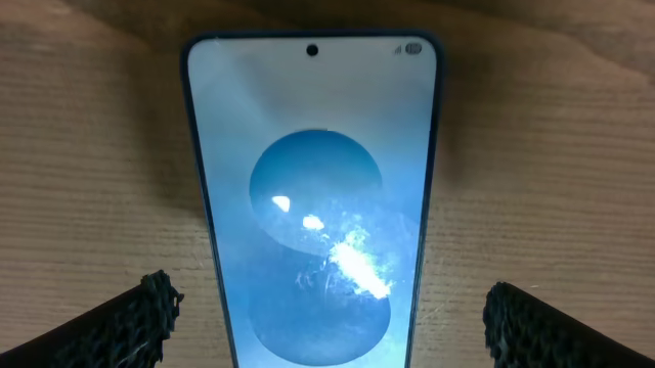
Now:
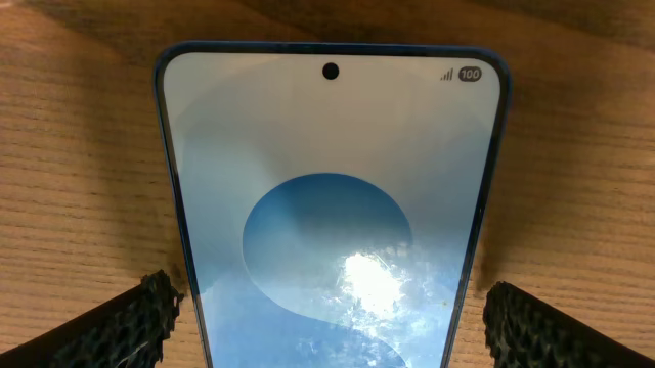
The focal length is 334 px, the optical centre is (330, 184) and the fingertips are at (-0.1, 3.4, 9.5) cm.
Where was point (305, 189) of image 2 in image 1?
[297, 143]
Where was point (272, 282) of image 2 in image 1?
[274, 224]
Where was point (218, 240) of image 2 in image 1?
[231, 189]
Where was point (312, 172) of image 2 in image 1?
[302, 129]
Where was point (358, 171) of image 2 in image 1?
[336, 127]
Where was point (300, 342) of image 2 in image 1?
[298, 276]
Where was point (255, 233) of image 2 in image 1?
[259, 182]
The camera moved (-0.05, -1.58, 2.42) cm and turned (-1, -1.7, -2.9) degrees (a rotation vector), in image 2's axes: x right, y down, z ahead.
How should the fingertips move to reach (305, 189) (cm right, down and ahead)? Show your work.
In image 1: (297, 143)
Lens distortion: small
Without the rotation = (297, 143) rotated by (1, 1.7, 2.9) degrees = (309, 136)
Parallax in y = 136 - 189 = -53 px
Pixels from centre = 136 - 184 = -48 px
Depth = (focal length · move down - pixels from centre · move ahead) / parallax = (334 · (-1.58) - (-48) · 2.42) / (-53) = (-527.72 - (-116.16)) / (-53) = -411.56 / (-53) = 7.8 cm
Right of the camera = (x - centre x) · depth / focal length = (305 - 330) · 7.8 / 334 = -0.6 cm
Down from the camera = (y - centre y) · depth / focal length = (189 - 184) · 7.8 / 334 = 0.1 cm
From the fingertips = (right, down, depth) - fingertips = (-0.6, 0.1, 7.8) - (-0.1, 3.4, 9.5) = (-0.5, -3.3, -1.7) cm
Between the fingers? no
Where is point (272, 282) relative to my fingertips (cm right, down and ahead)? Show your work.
In image 1: (274, 224)
Lens distortion: small
Without the rotation = (274, 224) rotated by (1, 1.7, 2.9) degrees = (282, 215)
Parallax in y = 215 - 282 = -67 px
Pixels from centre = 215 - 184 = 31 px
Depth = (focal length · move down - pixels from centre · move ahead) / parallax = (334 · (-1.58) - 31 · 2.42) / (-67) = (-527.72 - 75.02) / (-67) = -602.74 / (-67) = 9.0 cm
Right of the camera = (x - centre x) · depth / focal length = (272 - 330) · 9.0 / 334 = -1.6 cm
Down from the camera = (y - centre y) · depth / focal length = (282 - 184) · 9.0 / 334 = 2.6 cm
From the fingertips = (right, down, depth) - fingertips = (-1.6, 2.6, 9.0) - (-0.1, 3.4, 9.5) = (-1.5, -0.8, -0.5) cm
Between the fingers? yes
